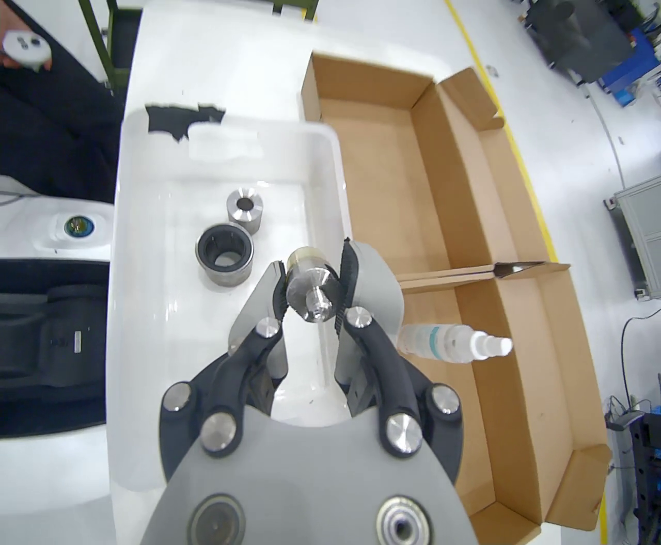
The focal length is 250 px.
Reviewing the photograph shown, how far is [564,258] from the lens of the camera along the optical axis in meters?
1.503

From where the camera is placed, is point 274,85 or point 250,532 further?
point 274,85

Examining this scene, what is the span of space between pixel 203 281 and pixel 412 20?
2350 millimetres

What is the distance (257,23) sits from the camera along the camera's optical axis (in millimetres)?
393

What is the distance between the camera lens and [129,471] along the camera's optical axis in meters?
0.154

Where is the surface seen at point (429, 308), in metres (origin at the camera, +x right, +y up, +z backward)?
(0.154, -0.065, -0.351)

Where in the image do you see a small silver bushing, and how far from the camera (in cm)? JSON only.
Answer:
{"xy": [246, 206], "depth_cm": 26.4}

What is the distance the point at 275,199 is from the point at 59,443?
0.552m

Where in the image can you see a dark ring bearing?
(224, 254)

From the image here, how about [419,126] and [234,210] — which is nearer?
[234,210]

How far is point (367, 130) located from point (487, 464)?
0.527 metres

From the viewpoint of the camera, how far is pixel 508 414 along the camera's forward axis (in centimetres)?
30.2

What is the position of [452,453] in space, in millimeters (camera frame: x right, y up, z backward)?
(32, -47, -58)

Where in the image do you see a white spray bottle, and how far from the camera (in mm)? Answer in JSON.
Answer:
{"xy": [449, 342], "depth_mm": 241}

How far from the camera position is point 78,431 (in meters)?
0.380

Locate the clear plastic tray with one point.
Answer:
(155, 329)

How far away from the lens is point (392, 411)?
0.200ft

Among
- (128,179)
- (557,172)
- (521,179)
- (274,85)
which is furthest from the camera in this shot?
(557,172)

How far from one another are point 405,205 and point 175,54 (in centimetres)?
40.6

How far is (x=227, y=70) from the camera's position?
35.7cm

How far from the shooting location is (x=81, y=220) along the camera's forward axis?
438mm
